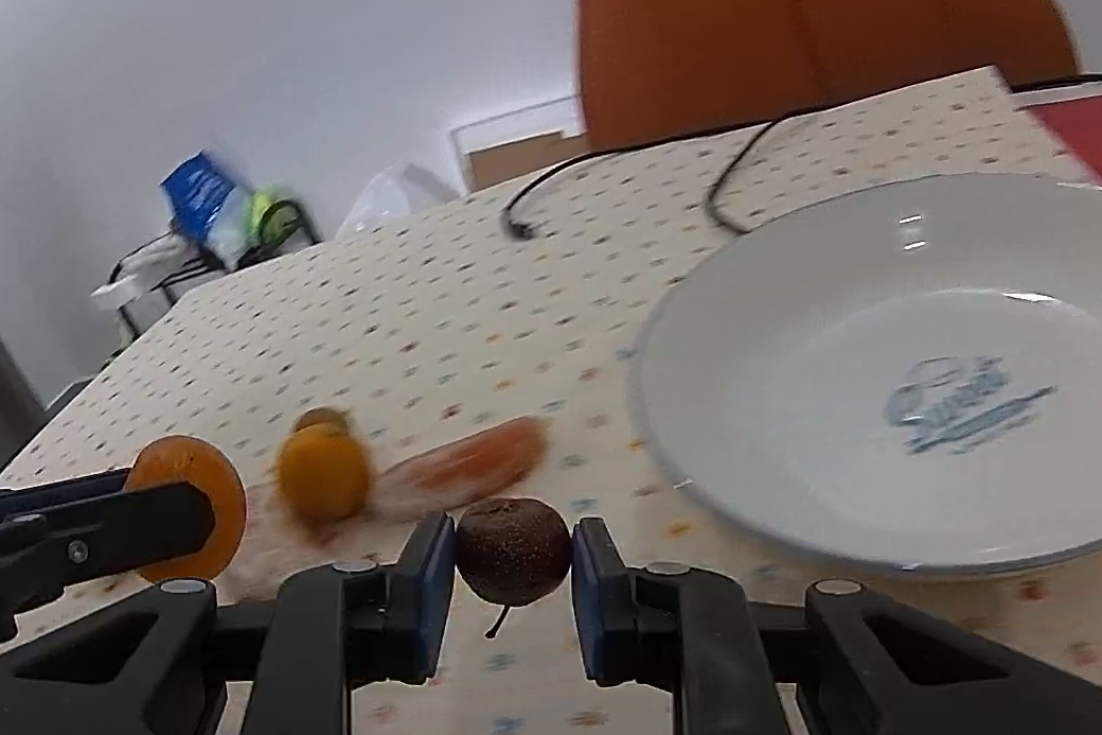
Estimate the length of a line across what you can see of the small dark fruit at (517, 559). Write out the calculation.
True size ≈ 1.8 cm
Endpoints: (489, 502), (538, 600)
Size in the image = sqrt((538 - 489)^2 + (600 - 502)^2) = 110 px
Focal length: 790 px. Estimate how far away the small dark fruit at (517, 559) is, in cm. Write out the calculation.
Depth = focal length * true size / size in the image = 790 * 1.8 / 110 = 12.9 cm
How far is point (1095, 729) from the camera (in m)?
0.05
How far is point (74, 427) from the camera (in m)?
0.50
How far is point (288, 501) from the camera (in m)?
0.30
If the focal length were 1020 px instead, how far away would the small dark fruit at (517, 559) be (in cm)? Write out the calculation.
Depth = focal length * true size / size in the image = 1020 * 1.8 / 110 = 16.7 cm
